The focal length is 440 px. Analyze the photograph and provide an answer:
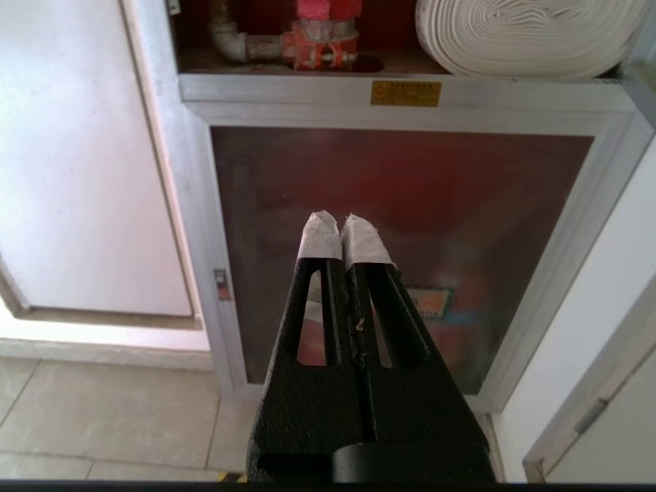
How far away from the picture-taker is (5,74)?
32.67 inches

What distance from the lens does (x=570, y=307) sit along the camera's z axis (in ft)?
2.750

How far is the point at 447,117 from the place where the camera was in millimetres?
635

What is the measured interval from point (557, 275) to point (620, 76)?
35.1 centimetres

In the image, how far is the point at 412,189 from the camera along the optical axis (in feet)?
2.358

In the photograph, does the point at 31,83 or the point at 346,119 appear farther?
the point at 31,83

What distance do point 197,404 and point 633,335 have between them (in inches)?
41.96

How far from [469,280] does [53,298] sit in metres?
1.135

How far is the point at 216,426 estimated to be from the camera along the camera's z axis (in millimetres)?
1233

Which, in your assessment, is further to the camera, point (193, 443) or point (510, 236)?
point (193, 443)

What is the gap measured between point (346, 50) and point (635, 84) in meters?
0.357

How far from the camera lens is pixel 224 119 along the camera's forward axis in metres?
0.646

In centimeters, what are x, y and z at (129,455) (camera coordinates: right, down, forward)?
(-53.0, 56.1, 116.5)

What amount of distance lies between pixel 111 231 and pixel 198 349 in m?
0.440

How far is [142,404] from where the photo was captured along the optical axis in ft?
4.153

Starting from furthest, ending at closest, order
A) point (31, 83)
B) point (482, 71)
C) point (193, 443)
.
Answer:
point (193, 443) > point (31, 83) > point (482, 71)

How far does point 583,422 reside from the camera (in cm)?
85.1

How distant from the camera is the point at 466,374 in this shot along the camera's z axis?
1045mm

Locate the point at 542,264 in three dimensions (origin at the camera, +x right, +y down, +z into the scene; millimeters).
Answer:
(378, 32, 806)

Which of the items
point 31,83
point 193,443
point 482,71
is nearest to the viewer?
point 482,71

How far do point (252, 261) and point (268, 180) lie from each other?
0.600ft

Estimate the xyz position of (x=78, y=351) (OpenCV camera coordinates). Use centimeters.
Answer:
(-76.8, 32.6, 133.5)

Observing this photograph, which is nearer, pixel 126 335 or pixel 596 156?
pixel 596 156
